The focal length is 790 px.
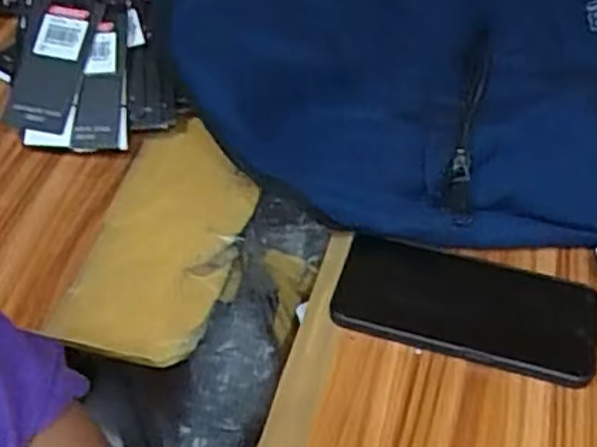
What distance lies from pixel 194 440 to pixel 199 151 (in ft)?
0.84

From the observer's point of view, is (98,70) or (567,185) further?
(98,70)

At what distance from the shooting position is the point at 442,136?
1.844ft

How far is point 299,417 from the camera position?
18.52 inches

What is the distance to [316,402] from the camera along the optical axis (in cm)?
47.7

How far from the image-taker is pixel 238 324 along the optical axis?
0.66 meters

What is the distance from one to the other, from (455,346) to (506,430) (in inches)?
2.40

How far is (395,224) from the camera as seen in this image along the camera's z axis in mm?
547

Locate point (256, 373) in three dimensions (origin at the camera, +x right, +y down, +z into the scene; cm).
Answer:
(-3.3, 12.3, 65.4)

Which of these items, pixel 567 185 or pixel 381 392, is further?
pixel 567 185

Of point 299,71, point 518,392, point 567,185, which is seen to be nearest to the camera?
point 518,392

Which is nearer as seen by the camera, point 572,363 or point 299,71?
point 572,363

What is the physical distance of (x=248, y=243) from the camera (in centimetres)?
55.4

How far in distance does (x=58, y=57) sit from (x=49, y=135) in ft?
0.21

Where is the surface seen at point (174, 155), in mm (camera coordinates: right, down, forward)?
(-93, -52, 612)

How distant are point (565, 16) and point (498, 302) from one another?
11.00 inches

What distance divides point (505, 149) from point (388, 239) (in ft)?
0.33

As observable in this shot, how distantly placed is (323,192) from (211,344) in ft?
0.60

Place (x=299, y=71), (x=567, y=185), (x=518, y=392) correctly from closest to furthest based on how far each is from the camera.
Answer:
(x=518, y=392)
(x=567, y=185)
(x=299, y=71)

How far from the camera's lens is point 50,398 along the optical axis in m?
0.36

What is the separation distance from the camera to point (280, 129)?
564 mm

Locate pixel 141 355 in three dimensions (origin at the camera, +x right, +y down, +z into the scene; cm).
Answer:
(-9.5, 8.1, 49.4)

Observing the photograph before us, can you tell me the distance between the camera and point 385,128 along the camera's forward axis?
0.59 metres
